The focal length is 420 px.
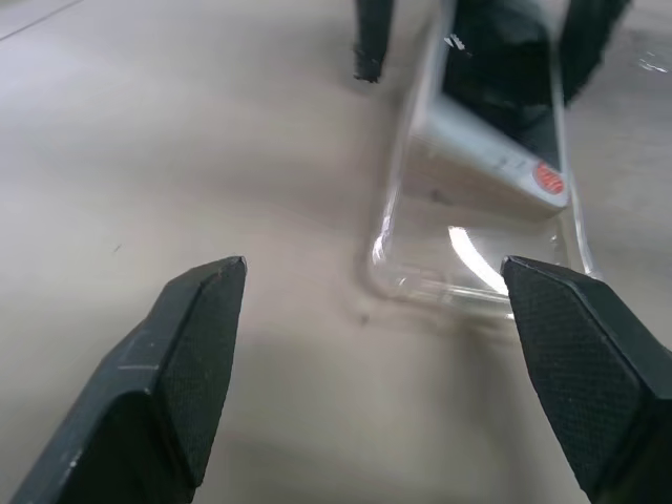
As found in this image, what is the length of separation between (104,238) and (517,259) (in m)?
0.109

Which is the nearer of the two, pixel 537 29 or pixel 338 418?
pixel 338 418

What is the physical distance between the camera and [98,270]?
0.108 metres

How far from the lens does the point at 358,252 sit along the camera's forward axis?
11.9 centimetres

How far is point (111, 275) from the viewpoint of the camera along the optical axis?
108 millimetres

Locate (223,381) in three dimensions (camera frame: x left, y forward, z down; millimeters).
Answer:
(22, 81, 25)

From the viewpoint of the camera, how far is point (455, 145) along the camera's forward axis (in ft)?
0.385

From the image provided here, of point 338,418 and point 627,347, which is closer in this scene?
point 627,347

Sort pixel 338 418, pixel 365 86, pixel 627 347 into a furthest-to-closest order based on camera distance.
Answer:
pixel 365 86, pixel 338 418, pixel 627 347

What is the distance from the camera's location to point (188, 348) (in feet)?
0.214

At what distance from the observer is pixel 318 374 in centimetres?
9.8

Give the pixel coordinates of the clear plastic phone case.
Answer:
[477, 258]

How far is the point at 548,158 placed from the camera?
126mm

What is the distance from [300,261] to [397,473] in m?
0.057

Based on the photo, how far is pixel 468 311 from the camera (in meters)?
0.110

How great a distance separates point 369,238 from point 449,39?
7.8 cm

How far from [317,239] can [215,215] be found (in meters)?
0.031

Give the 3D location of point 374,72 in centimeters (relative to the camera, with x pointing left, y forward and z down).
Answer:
(-1.5, 15.8, -6.9)
